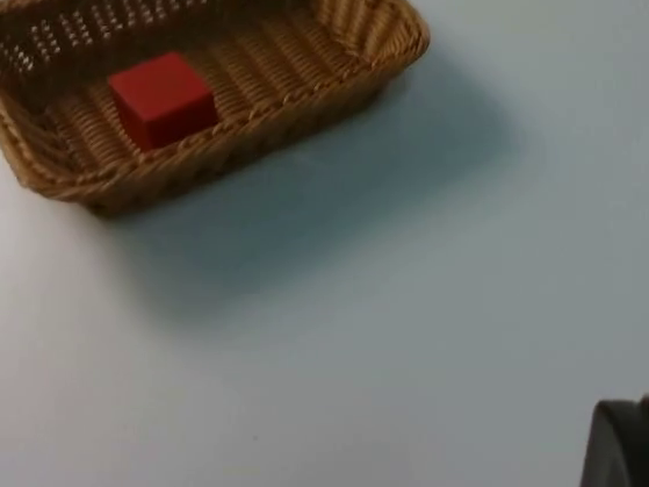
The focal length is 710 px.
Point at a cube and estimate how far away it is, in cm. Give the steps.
Location: (161, 99)
Edges: (121, 118), (204, 82)
Span in the image = √((204 − 121)² + (118 − 82)²) = 90 px
Physical span ≈ 6.4 cm
Distance = focal length × physical span ÷ span in the image = 710 × 6.4 ÷ 90 = 50.5 cm
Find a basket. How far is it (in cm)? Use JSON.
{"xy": [382, 19], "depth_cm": 52.9}
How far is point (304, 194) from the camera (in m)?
0.50
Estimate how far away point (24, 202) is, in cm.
48.2
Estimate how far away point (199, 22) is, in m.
0.57
